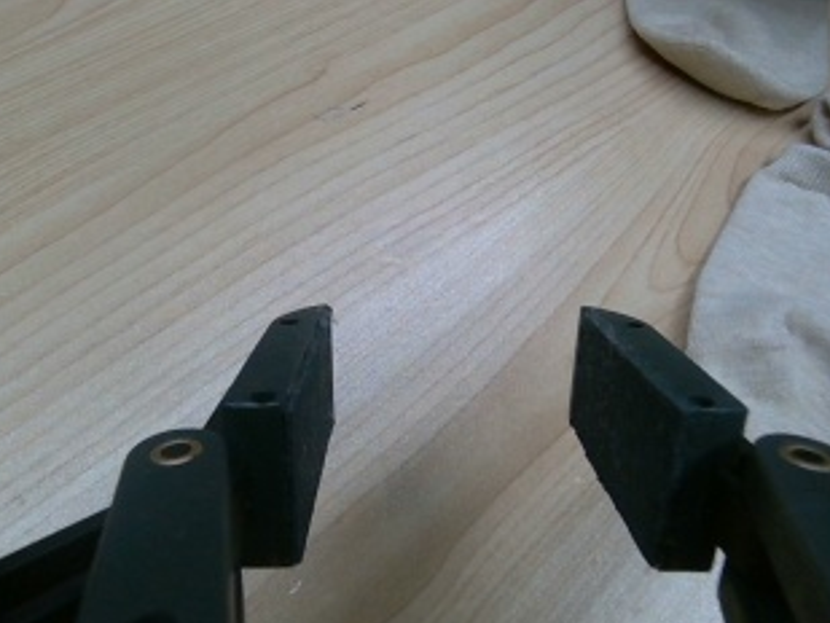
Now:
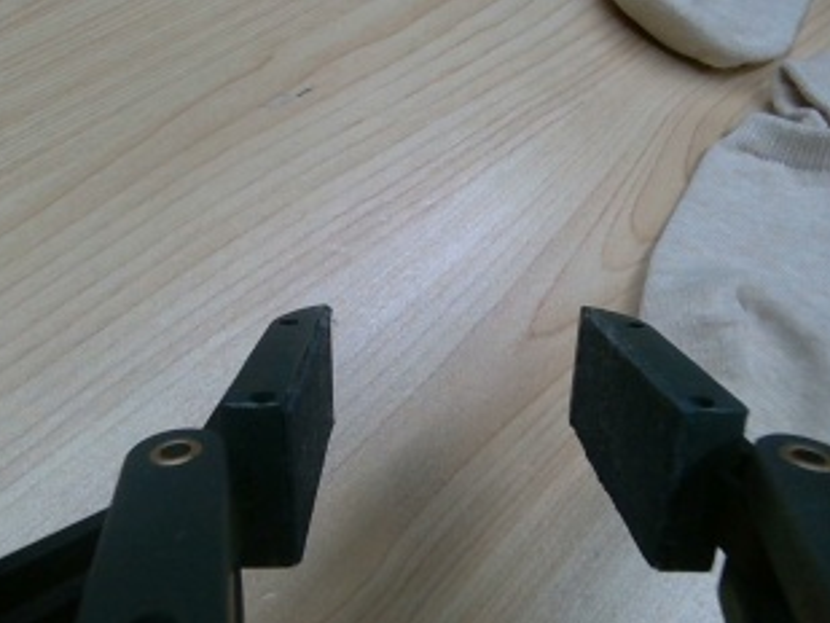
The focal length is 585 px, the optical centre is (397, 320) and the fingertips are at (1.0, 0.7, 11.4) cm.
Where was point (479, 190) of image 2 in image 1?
[530, 208]
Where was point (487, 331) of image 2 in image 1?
[538, 346]
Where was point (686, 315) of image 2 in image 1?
[735, 338]
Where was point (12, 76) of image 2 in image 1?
[75, 79]
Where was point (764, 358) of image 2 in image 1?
[811, 383]
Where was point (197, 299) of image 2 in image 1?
[257, 303]
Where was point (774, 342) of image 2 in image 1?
[821, 367]
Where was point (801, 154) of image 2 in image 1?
out of view
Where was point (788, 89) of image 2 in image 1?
out of view
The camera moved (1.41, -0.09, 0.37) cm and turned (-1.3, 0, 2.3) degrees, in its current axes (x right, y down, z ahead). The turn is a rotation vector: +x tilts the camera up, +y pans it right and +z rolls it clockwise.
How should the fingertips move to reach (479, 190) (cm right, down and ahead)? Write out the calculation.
Match in image 1: (530, 208)
Lens distortion: small
Corrected for the turn = (530, 208) rotated by (1.3, 0, -2.3) degrees = (526, 189)
Parallax in x = 526 − 479 = 47 px
Pixels from centre = 526 − 397 = 129 px
Depth = (focal length × move right − pixels from centre × move ahead) ÷ parallax = (585 × 1.41 − 129 × 0.37) ÷ 47 = (824.85 − 47.73) ÷ 47 = 777.12 ÷ 47 = 16.5 cm
Right of the camera = (x − centre x) × depth ÷ focal length = (479 − 397) × 16.5 ÷ 585 = 2.3 cm
Down from the camera = (y − centre y) × depth ÷ focal length = (190 − 320) × 16.5 ÷ 585 = -3.7 cm
Offset = (right, down, depth) − fingertips = (2.3, -3.7, 16.5) − (1.0, 0.7, 11.4) = (1.3, -4.4, 5.1) cm
Between the fingers? no
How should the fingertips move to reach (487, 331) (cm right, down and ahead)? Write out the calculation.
Match in image 1: (538, 346)
Lens distortion: small
Corrected for the turn = (538, 346) rotated by (1.3, 0, -2.3) degrees = (539, 327)
Parallax in x = 539 − 487 = 52 px
Pixels from centre = 539 − 397 = 142 px
Depth = (focal length × move right − pixels from centre × move ahead) ÷ parallax = (585 × 1.41 − 142 × 0.37) ÷ 52 = (824.85 − 52.54) ÷ 52 = 772.31 ÷ 52 = 14.9 cm
Right of the camera = (x − centre x) × depth ÷ focal length = (487 − 397) × 14.9 ÷ 585 = 2.3 cm
Down from the camera = (y − centre y) × depth ÷ focal length = (331 − 320) × 14.9 ÷ 585 = 0.3 cm
Offset = (right, down, depth) − fingertips = (2.3, 0.3, 14.9) − (1.0, 0.7, 11.4) = (1.3, -0.4, 3.5) cm
Between the fingers? no
